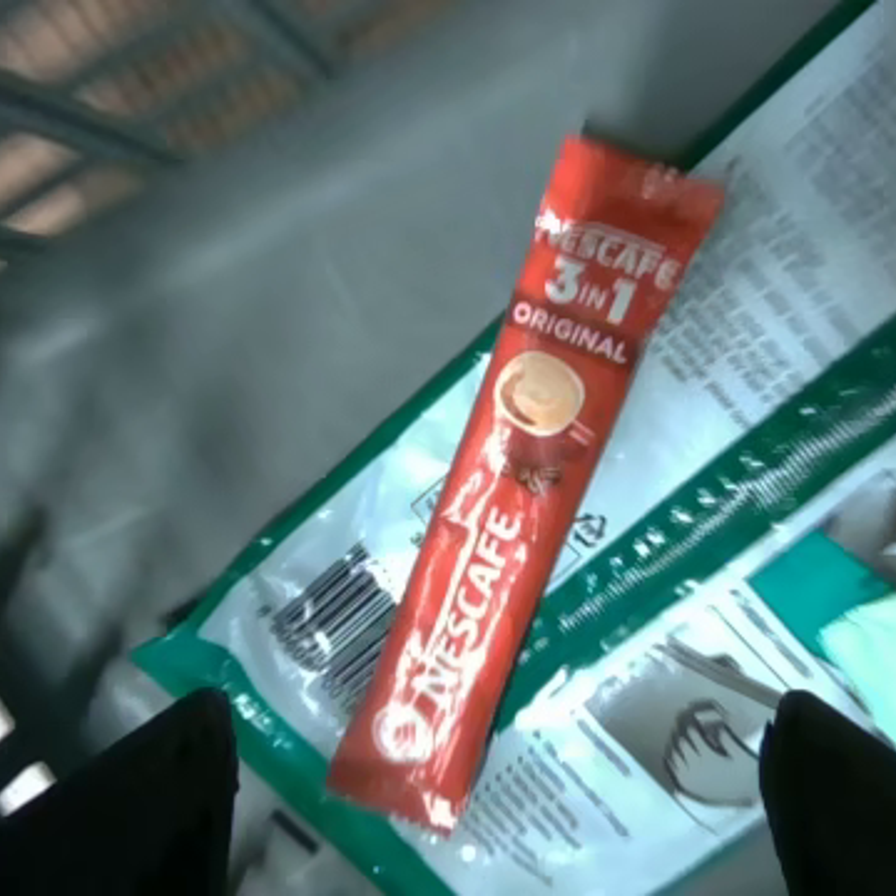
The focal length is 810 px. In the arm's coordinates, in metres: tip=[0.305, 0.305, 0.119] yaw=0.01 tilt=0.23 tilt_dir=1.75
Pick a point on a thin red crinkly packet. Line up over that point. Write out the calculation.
Thin red crinkly packet: pixel (625, 215)
Going straight down, the gripper lands at: (501, 527)
Offset right in the picture ≈ 0.024 m
Offset up in the picture ≈ 0.064 m
Picture right, in the arm's axes = (cos(yaw), sin(yaw)) = (cos(0.01), sin(0.01)) = (1.000, 0.010)
Picture up, in the arm's axes = (-sin(yaw), cos(yaw)) = (-0.010, 1.000)
Move = offset right * picture right + offset up * picture up = 0.024 * (1.000, 0.010) + 0.064 * (-0.010, 1.000) = (0.023, 0.064) m
New position = tip + move = (0.305, 0.305) + (0.023, 0.064) = (0.328, 0.369) m
Length of the move = sqrt(0.023^2 + 0.064^2) = 0.068 m
Lined up before the move (within 0.02 m)? 0.068 >= 0.02, so no
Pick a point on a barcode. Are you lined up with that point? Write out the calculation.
Barcode: pixel (332, 623)
Going straight down, the gripper lands at: (501, 527)
Offset right in the picture ≈ -0.040 m
Offset up in the picture ≈ -0.030 m
Picture right, in the arm's axes = (cos(yaw), sin(yaw)) = (cos(0.01), sin(0.01)) = (1.000, 0.010)
Picture up, in the arm's axes = (-sin(yaw), cos(yaw)) = (-0.010, 1.000)
Move = offset right * picture right + offset up * picture up = -0.040 * (1.000, 0.010) + (-0.030) * (-0.010, 1.000) = (-0.040, -0.030) m
New position = tip + move = (0.305, 0.305) + (-0.040, -0.030) = (0.265, 0.275) m
Length of the move = sqrt((-0.040)^2 + (-0.030)^2) = 0.050 m
Lined up (within 0.02 m)? 0.050 >= 0.02, so no
